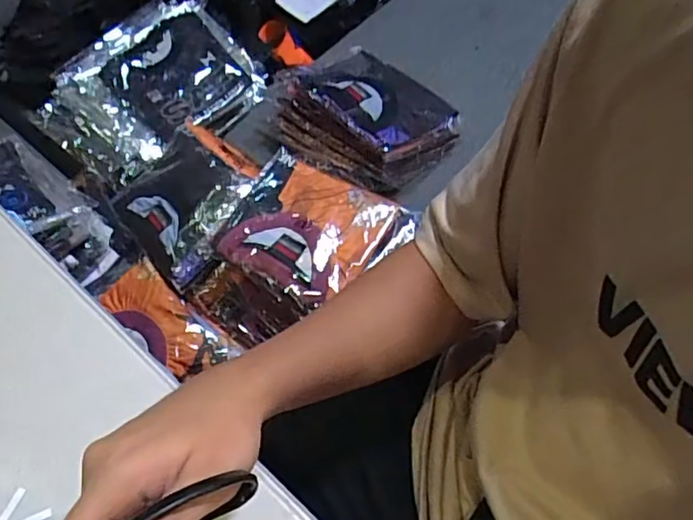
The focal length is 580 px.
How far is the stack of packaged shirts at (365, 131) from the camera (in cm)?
90.8
